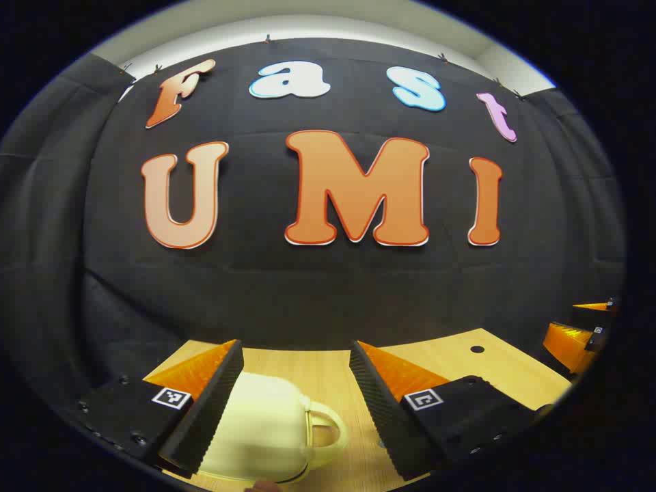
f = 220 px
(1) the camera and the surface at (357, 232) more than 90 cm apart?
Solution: no
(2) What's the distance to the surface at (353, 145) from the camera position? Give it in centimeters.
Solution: 48.5 cm
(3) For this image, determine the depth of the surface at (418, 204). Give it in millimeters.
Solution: 517 mm
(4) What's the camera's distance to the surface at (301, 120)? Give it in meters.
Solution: 0.466 m
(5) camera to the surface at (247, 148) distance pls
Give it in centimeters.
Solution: 46.5 cm
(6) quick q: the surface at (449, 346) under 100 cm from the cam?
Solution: yes
